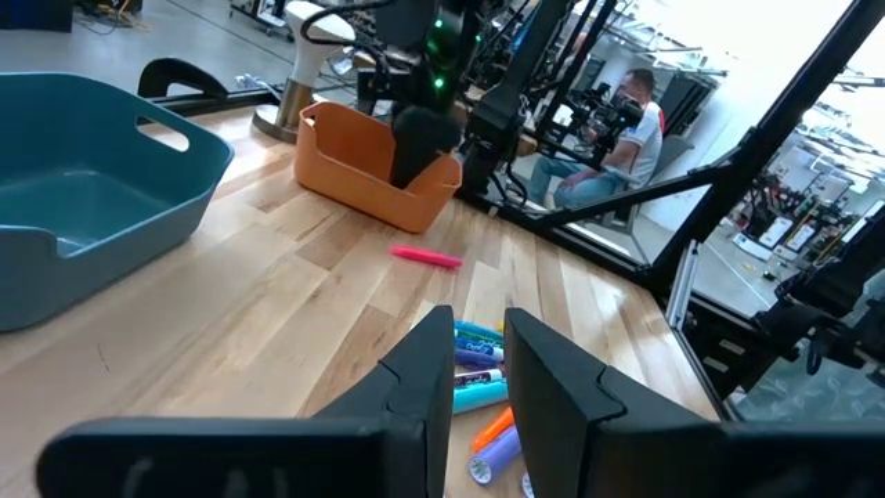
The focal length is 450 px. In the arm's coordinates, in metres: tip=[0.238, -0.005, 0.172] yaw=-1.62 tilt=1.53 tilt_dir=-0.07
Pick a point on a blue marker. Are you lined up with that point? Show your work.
Blue marker: at (465, 345)
Going straight down, the gripper lands: below the image
Gap right in the image ≈ 0.079 m
Gap up in the image ≈ 0.239 m
Image right, in the arm's axes = (cos(yaw), sin(yaw)) = (cos(-1.62), sin(-1.62)) = (-0.049, -0.999)
Image up, in the arm's axes = (-sin(yaw), cos(yaw)) = (0.999, -0.049)
Move = gap right * image right + gap up * image up = 0.079 * (-0.049, -0.999) + 0.239 * (0.999, -0.049) = (0.235, -0.091) m
Target = tip + move = (0.238, -0.005) + (0.235, -0.091) = (0.473, -0.096) m
Distance to move = sqrt(0.235^2 + (-0.091)^2) = 0.252 m
Lined up (within 0.02 m)? 0.252 >= 0.02, so no
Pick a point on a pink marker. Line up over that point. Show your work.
Pink marker: at (412, 253)
Going straight down, the gripper lands: below the image
Gap right in the image ≈ 0.017 m
Gap up in the image ≈ 0.370 m
Image right, in the arm's axes = (cos(yaw), sin(yaw)) = (cos(-1.62), sin(-1.62)) = (-0.049, -0.999)
Image up, in the arm's axes = (-sin(yaw), cos(yaw)) = (0.999, -0.049)
Move = gap right * image right + gap up * image up = 0.017 * (-0.049, -0.999) + 0.370 * (0.999, -0.049) = (0.369, -0.035) m
Target = tip + move = (0.238, -0.005) + (0.369, -0.035) = (0.607, -0.040) m
Distance to move = sqrt(0.369^2 + (-0.035)^2) = 0.371 m
Lined up to begin with (within 0.02 m)? 0.371 >= 0.02, so no
